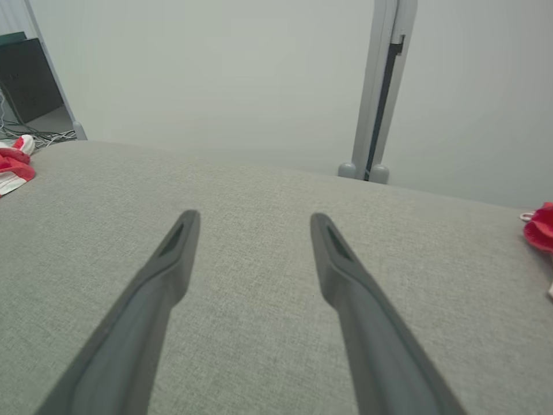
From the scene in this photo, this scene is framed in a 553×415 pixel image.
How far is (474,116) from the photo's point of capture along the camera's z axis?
51.6cm

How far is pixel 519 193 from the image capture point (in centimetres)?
55.9

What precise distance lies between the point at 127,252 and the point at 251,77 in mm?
497

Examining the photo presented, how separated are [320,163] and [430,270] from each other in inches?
18.05

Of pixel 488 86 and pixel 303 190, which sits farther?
pixel 488 86

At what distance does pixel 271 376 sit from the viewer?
0.172 m

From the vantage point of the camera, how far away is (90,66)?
77.1 centimetres

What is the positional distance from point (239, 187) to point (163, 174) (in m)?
0.120

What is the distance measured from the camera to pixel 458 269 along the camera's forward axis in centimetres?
24.1

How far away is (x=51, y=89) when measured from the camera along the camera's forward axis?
5.775 ft

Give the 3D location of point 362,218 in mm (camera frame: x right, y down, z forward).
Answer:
(88, 11, 298)

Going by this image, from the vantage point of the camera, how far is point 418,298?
217 millimetres

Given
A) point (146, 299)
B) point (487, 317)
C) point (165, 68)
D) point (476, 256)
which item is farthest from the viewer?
point (165, 68)

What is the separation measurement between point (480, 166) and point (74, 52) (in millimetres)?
1079

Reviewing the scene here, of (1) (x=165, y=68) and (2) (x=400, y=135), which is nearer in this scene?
(2) (x=400, y=135)

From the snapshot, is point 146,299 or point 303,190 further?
point 303,190

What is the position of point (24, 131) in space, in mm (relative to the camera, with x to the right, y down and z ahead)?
(-1488, -449, 1513)

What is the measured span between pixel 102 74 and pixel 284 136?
22.99 inches

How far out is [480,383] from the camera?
0.169 m

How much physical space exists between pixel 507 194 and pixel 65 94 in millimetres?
1259

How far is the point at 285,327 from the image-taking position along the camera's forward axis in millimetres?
196

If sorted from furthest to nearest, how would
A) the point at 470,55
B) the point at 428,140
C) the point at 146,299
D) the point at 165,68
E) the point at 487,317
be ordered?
the point at 165,68 → the point at 428,140 → the point at 470,55 → the point at 487,317 → the point at 146,299

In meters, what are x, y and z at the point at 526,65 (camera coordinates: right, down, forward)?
(0.396, -0.225, 0.450)
